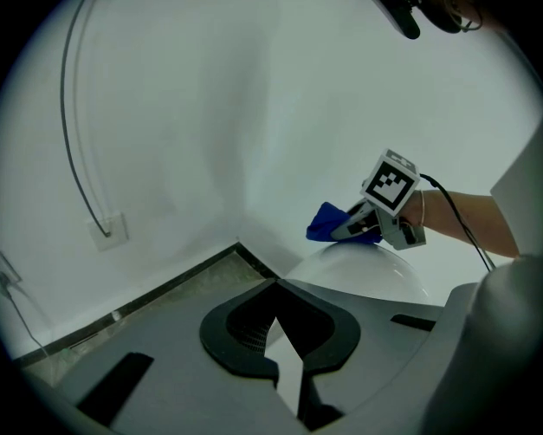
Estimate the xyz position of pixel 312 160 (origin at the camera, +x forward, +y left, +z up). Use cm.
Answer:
(49.0, -16.5, 23.0)

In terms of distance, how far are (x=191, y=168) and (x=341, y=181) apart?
504 mm

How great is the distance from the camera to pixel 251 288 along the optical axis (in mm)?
89

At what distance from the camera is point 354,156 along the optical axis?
1.341 feet

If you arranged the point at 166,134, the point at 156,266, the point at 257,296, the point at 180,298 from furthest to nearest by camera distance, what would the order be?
the point at 180,298
the point at 156,266
the point at 166,134
the point at 257,296

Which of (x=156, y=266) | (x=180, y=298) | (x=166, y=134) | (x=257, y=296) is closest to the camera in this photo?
(x=257, y=296)

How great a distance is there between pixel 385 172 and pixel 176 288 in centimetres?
78.0

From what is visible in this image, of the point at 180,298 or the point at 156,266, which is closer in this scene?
the point at 156,266

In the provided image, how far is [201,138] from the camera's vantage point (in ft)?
0.866

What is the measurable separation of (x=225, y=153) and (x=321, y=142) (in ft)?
1.196

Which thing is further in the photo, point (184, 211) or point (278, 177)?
point (278, 177)

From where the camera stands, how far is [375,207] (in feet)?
0.579

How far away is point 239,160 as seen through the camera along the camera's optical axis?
0.426 meters

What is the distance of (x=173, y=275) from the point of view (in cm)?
43.8

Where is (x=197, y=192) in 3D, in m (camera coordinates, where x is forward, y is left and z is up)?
(0.356, 0.224, 0.074)

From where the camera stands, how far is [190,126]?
0.225 meters

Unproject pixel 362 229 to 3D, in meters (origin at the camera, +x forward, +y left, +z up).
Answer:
(0.208, -0.164, -0.022)

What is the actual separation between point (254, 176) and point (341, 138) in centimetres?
39.2

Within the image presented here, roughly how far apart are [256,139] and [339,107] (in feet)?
1.134

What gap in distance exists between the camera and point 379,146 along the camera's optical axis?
0.352 metres

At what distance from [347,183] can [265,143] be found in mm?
357

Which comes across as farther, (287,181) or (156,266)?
(287,181)

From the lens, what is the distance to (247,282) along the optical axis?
2.256ft
